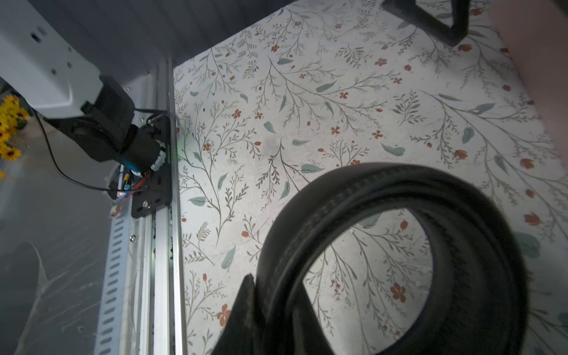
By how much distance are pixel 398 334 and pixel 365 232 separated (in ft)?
0.281

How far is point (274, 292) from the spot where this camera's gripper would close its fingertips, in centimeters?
3.2

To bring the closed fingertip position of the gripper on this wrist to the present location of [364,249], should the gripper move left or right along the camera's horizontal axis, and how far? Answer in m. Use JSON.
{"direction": "right", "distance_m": 0.096}

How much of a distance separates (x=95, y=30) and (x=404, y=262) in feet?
2.254

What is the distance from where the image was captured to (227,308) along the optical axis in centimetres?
22.8

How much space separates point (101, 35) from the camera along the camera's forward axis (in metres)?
0.445

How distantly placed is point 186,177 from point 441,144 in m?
0.361

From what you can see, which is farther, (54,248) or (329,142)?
(54,248)

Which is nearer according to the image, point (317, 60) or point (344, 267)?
point (344, 267)

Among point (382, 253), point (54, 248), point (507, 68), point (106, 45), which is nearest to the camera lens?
point (382, 253)

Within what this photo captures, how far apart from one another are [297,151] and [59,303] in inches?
16.17

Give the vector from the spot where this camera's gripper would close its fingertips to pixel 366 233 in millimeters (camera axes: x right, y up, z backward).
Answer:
(101, -11, -126)

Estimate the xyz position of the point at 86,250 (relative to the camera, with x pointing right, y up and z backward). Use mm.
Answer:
(-307, -117, -323)

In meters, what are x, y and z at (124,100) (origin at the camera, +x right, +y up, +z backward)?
(-0.208, 0.095, -0.275)

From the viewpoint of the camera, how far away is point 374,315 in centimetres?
19.0

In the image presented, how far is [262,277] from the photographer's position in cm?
7.5

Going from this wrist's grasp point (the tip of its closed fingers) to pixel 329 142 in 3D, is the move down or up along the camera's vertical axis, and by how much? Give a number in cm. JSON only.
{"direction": "up", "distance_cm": 9.3}

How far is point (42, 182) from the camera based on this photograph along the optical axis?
0.444 meters

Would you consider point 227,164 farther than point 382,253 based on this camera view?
Yes

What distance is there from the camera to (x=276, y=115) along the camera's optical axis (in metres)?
0.333

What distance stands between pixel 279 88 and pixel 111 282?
38.5cm

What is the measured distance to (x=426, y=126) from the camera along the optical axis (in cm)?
25.2

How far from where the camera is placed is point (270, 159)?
0.299m

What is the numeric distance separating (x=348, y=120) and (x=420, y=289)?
204mm

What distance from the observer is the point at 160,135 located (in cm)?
37.6

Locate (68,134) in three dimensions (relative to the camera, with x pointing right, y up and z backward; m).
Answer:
(-0.262, 0.046, -0.251)

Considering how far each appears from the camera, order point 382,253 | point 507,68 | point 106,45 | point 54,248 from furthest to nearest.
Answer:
point 106,45 > point 54,248 > point 507,68 > point 382,253
